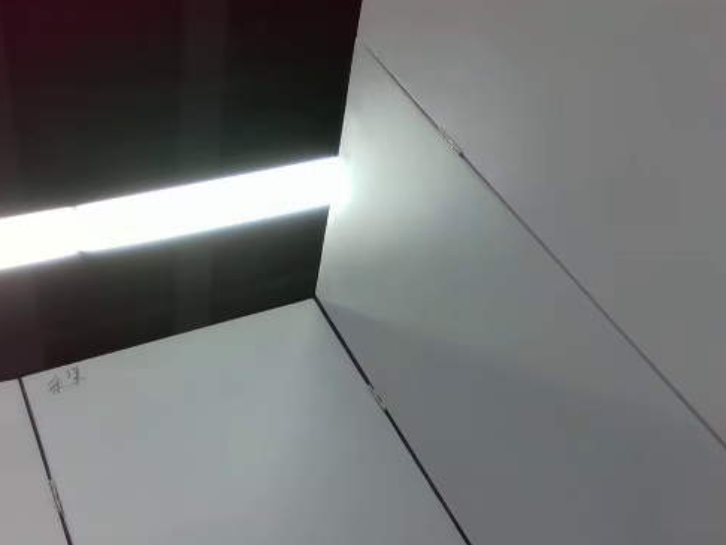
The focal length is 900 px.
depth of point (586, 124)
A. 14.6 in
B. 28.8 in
B. 28.8 in
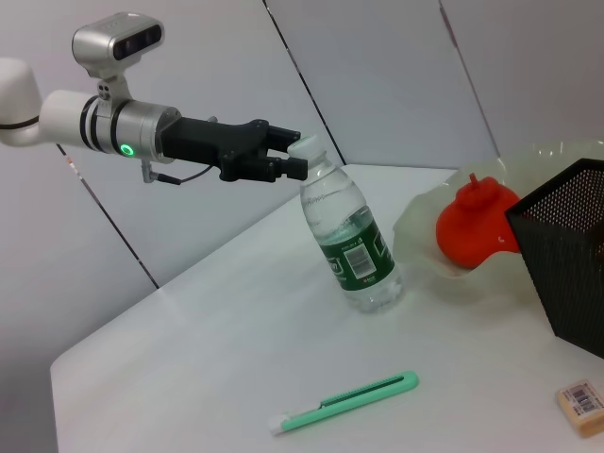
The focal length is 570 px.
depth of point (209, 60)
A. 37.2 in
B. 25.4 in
A. 37.2 in
